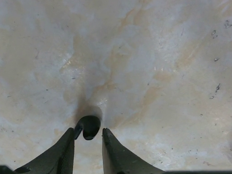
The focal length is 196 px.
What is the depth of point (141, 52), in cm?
11.7
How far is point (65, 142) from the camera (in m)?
0.113
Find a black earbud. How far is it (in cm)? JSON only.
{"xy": [90, 124], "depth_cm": 14.9}
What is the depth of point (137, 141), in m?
0.158
